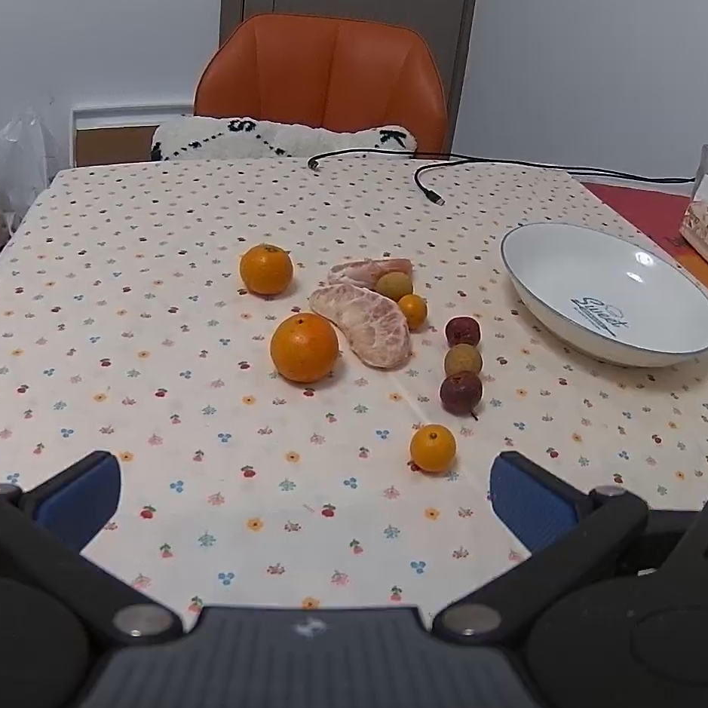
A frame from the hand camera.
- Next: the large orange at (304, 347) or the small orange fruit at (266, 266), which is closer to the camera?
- The large orange is closer.
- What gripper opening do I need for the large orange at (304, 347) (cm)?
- Close to 4.0 centimetres.
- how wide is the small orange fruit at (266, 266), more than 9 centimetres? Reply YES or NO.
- NO
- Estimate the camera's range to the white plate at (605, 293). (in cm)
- Estimated at 46.1 centimetres.
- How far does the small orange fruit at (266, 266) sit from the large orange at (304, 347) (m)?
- It comes to 0.099 metres.
